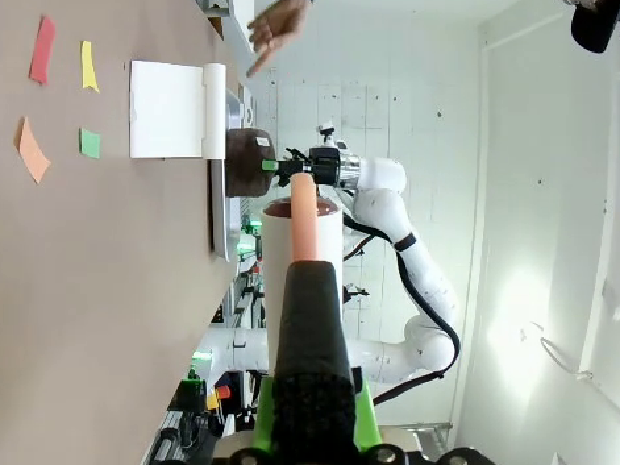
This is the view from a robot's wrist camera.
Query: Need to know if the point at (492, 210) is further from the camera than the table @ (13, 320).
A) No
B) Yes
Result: B
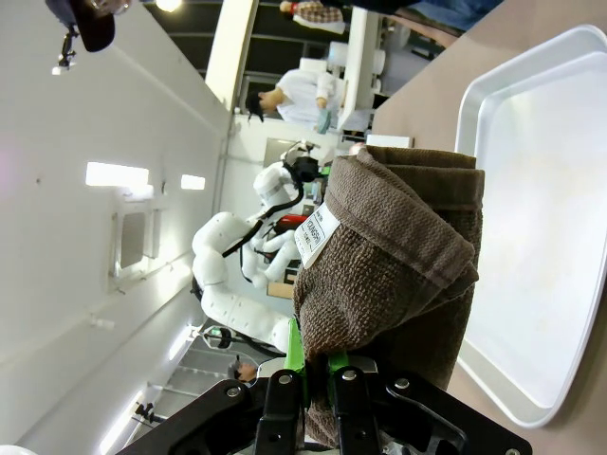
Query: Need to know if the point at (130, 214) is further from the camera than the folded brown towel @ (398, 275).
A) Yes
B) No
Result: A
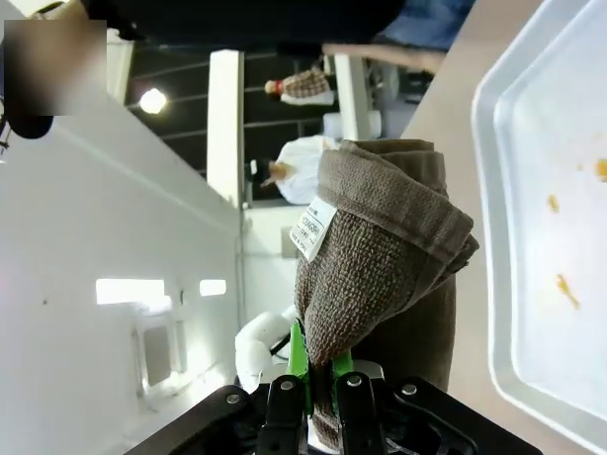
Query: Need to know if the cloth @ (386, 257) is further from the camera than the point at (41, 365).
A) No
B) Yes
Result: A
